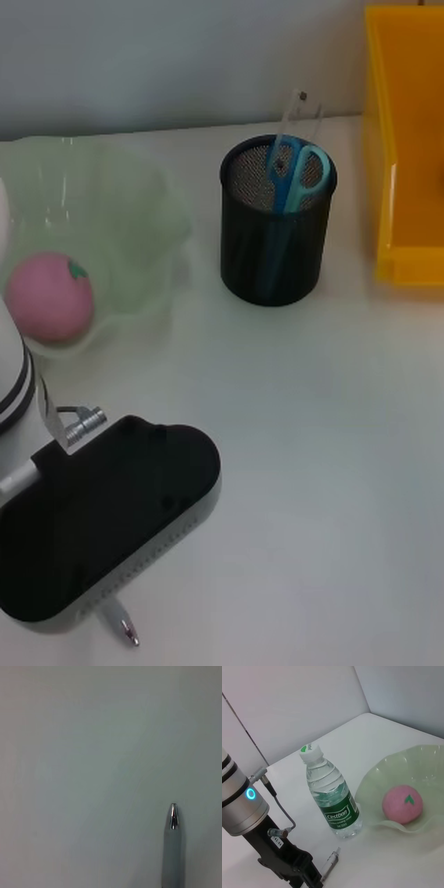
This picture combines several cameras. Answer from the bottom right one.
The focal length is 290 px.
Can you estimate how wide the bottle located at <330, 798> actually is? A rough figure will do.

It measures about 6cm.

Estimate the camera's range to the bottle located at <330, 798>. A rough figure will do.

About 45cm from the camera.

